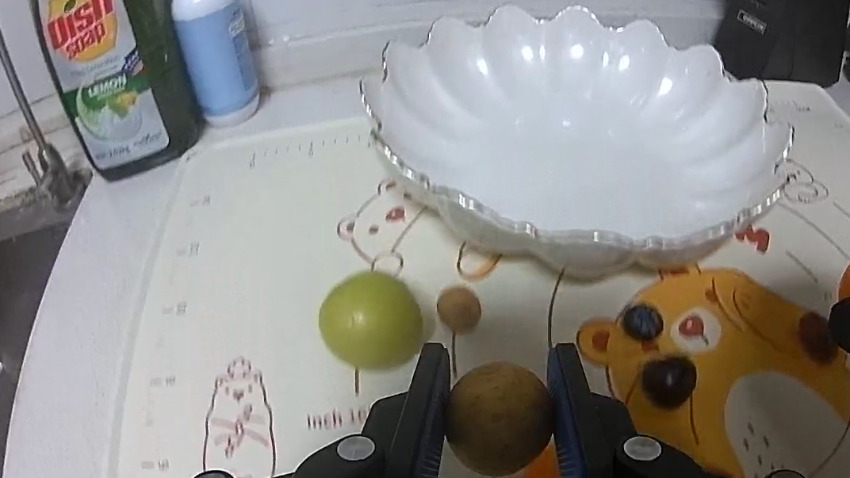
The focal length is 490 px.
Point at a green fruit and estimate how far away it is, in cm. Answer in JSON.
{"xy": [369, 319], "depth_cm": 20.5}
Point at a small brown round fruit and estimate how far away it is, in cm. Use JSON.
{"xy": [501, 405], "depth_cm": 10.1}
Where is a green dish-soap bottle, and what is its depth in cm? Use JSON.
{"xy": [105, 29], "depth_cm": 24.5}
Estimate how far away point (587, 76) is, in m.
0.40
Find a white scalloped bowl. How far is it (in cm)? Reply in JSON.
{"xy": [576, 143], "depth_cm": 36.2}
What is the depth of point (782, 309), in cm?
26.3
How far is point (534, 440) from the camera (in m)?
0.10
